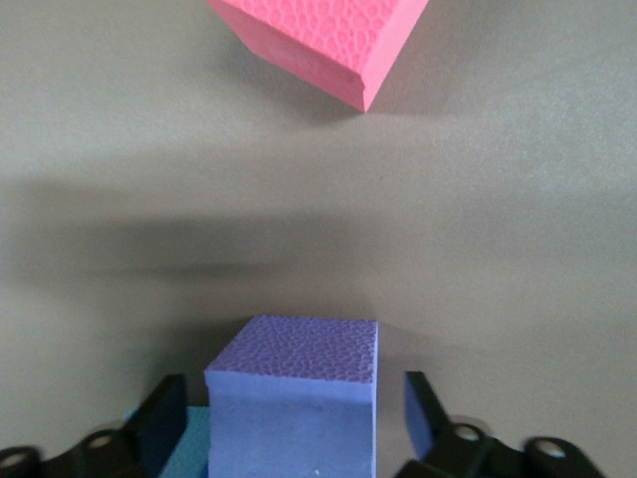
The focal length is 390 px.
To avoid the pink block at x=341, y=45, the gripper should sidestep left.
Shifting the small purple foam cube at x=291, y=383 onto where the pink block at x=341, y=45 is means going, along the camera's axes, 16 millimetres to the right, 103 millimetres up and 14 millimetres back.
